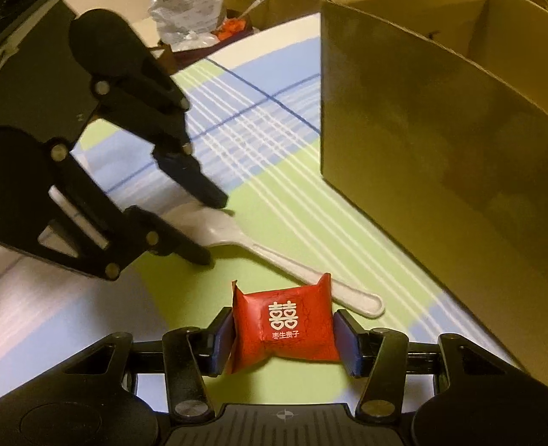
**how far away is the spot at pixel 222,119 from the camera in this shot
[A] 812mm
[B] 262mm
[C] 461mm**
B

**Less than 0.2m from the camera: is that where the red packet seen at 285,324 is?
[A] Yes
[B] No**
A

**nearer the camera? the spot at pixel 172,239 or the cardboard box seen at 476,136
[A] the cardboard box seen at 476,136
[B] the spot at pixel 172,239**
A

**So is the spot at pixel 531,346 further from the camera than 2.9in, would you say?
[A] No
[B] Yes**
B

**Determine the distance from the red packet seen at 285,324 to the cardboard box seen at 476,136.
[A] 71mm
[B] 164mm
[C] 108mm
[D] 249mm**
C

